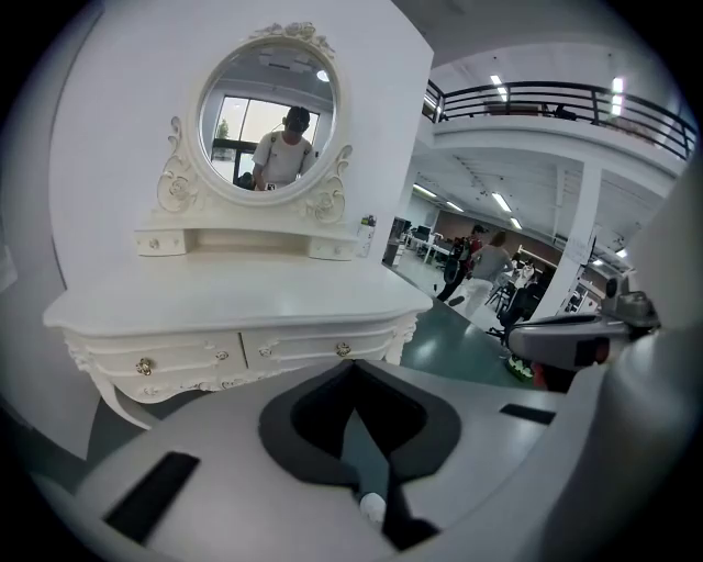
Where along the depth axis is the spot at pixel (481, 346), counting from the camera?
Roughly 155.0 centimetres.
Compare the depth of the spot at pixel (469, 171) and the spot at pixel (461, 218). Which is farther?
The spot at pixel (461, 218).
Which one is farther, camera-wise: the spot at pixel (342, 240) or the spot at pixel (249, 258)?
The spot at pixel (342, 240).
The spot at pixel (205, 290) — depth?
Roughly 26.3 centimetres.
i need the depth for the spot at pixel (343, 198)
Roughly 58.7 centimetres.
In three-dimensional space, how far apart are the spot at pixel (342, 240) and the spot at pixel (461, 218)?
Roughly 604.1 centimetres.
